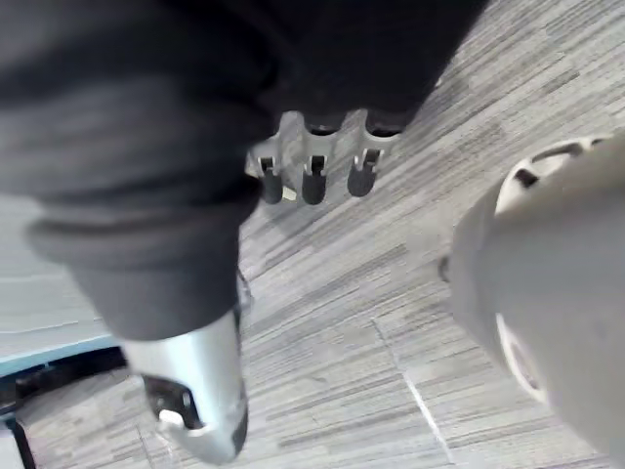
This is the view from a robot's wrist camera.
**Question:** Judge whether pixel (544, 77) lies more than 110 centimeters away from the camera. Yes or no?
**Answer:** no

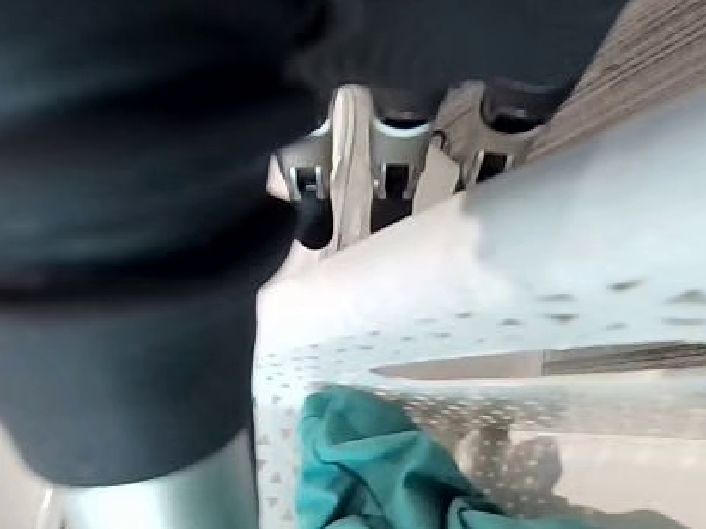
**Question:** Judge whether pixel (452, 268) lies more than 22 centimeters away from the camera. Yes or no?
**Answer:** no

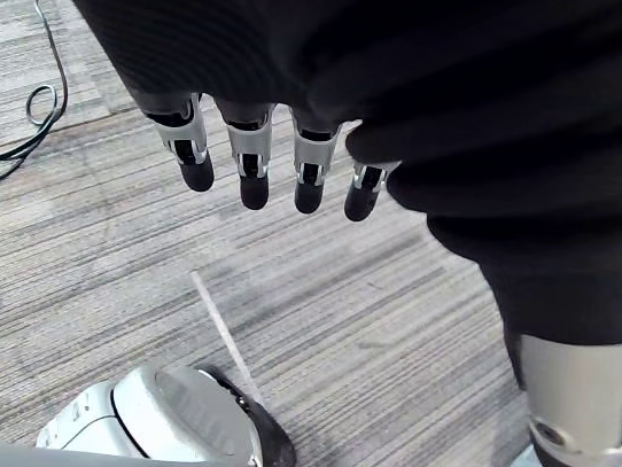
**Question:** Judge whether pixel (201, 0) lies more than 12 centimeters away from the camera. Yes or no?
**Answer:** no

